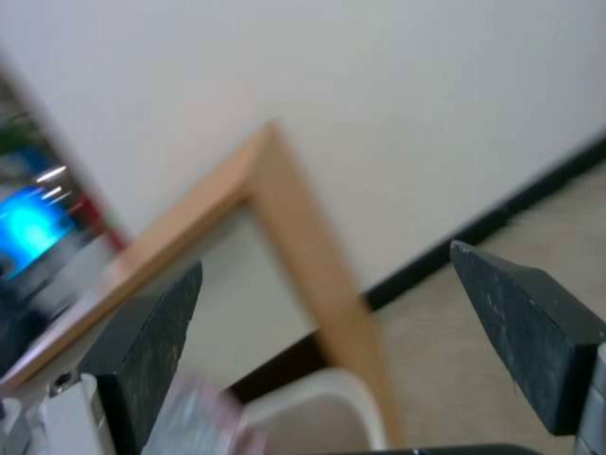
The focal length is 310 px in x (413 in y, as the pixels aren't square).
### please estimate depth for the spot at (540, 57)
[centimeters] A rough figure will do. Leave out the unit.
66

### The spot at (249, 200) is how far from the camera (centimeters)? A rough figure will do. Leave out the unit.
34

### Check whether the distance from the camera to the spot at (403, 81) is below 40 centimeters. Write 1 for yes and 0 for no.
0

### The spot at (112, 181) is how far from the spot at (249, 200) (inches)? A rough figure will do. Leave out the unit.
21

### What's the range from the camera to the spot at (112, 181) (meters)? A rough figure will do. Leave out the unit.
0.70

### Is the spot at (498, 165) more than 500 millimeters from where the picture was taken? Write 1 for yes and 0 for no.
1

